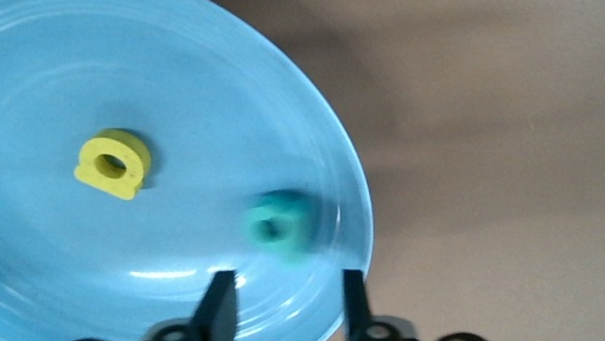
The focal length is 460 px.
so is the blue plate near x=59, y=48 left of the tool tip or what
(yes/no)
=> Yes.
